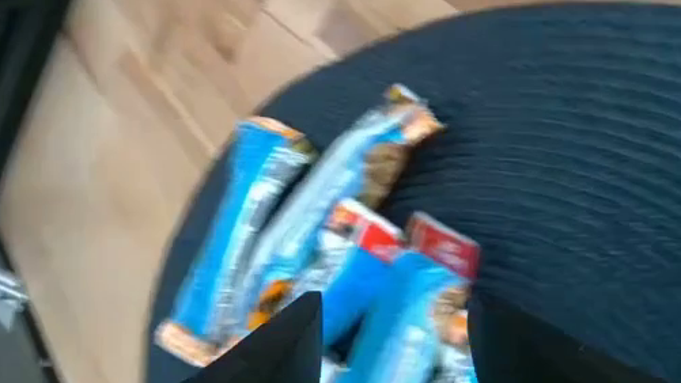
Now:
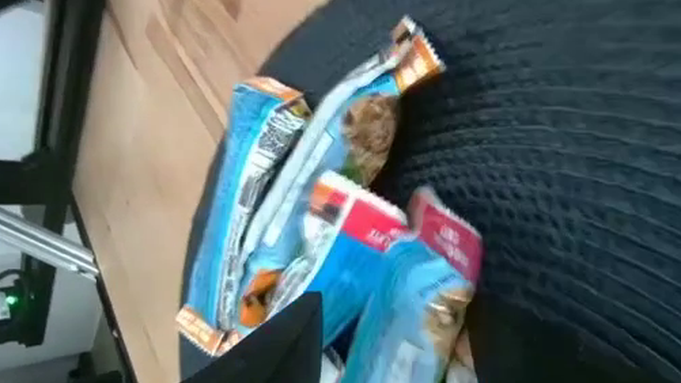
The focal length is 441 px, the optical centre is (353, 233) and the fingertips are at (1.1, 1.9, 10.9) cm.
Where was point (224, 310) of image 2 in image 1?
[215, 321]
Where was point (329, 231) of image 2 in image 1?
[345, 245]
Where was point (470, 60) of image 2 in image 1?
[453, 121]
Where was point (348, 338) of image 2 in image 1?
[351, 338]
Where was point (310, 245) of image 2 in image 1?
[325, 256]
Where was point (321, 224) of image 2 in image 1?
[338, 239]
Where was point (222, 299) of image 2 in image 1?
[214, 311]
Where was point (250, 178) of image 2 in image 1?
[254, 202]
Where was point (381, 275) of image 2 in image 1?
[387, 280]
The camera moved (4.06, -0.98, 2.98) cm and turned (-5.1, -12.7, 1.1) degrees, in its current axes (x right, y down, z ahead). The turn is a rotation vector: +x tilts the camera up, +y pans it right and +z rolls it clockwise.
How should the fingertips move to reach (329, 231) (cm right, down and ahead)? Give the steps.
Same point in image 1: (345, 245)
Lens distortion: small
Without the rotation = (345, 245) rotated by (5.1, 12.7, -1.1) degrees = (444, 205)
Parallax in x = 444 - 329 = 115 px
Pixels from centre = 444 - 353 = 91 px
Depth = (focal length · move right - pixels from centre · move ahead) / parallax = (441 · 4.06 - 91 · 2.98) / 115 = (1790.46 - 271.18) / 115 = 1519.28 / 115 = 13.2 cm
Right of the camera = (x - centre x) · depth / focal length = (329 - 353) · 13.2 / 441 = -0.7 cm
Down from the camera = (y - centre y) · depth / focal length = (231 - 233) · 13.2 / 441 = -0.1 cm
From the fingertips = (right, down, depth) - fingertips = (-0.7, -0.1, 13.2) - (1.1, 1.9, 10.9) = (-1.8, -2.0, 2.3) cm
Between the fingers? no
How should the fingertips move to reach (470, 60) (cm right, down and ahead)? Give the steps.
Same point in image 1: (453, 121)
Lens distortion: small
Without the rotation = (453, 121) rotated by (5.1, 12.7, -1.1) degrees = (565, 64)
Parallax in x = 565 - 470 = 95 px
Pixels from centre = 565 - 353 = 212 px
Depth = (focal length · move right - pixels from centre · move ahead) / parallax = (441 · 4.06 - 212 · 2.98) / 95 = (1790.46 - 631.76) / 95 = 1158.7 / 95 = 12.2 cm
Right of the camera = (x - centre x) · depth / focal length = (470 - 353) · 12.2 / 441 = 3.2 cm
Down from the camera = (y - centre y) · depth / focal length = (60 - 233) · 12.2 / 441 = -4.8 cm
From the fingertips = (right, down, depth) - fingertips = (3.2, -4.8, 12.2) - (1.1, 1.9, 10.9) = (2.1, -6.7, 1.3) cm
Between the fingers? no
